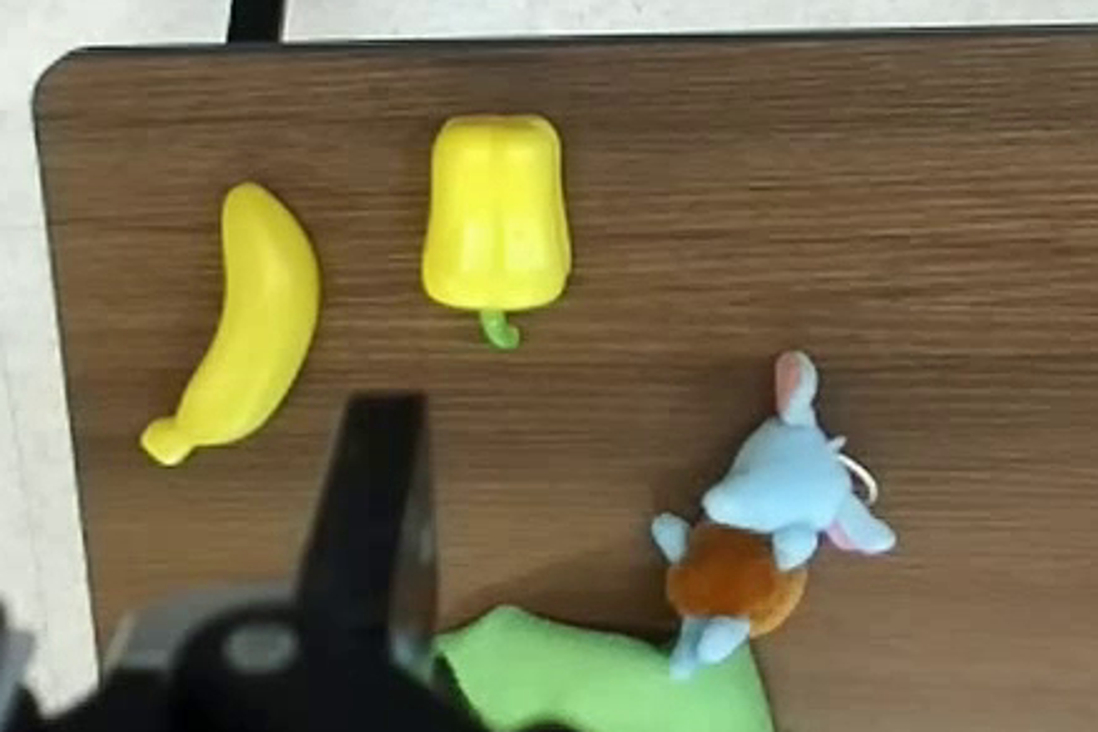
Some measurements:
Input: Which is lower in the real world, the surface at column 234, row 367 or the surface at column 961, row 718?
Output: the surface at column 961, row 718
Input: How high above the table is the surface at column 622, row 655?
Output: 24 millimetres
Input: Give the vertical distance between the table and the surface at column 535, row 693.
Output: 30 millimetres
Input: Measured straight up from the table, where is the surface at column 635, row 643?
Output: 18 millimetres
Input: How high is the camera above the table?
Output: 544 millimetres
